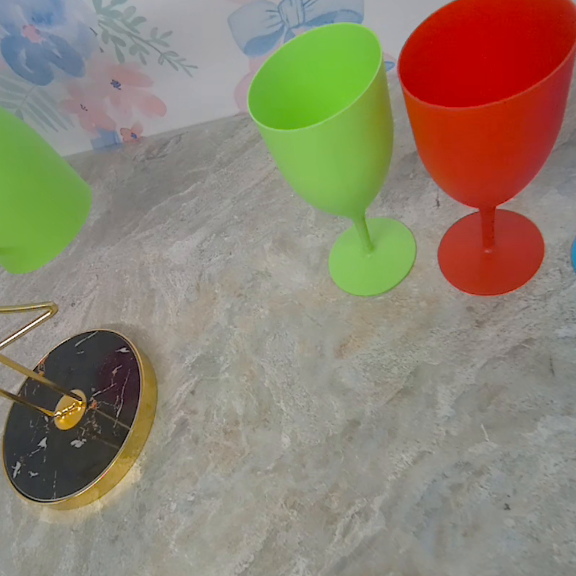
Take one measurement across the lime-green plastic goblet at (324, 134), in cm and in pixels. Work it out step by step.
Physical size ≈ 18.4 cm
Edge pixels: (307, 32), (352, 294)
Apparent size = √((352 − 307)² + (294 − 32)²) = 266 px
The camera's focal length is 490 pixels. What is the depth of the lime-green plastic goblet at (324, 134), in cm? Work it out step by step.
Depth = focal length × physical size ÷ apparent size = 490 × 18.4 ÷ 266 = 33.9 cm
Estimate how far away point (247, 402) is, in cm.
39.8
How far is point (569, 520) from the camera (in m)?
0.28
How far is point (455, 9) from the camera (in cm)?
26.3
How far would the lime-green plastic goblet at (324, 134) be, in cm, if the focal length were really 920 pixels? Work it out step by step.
Depth = focal length × physical size ÷ apparent size = 920 × 18.4 ÷ 266 = 63.6 cm
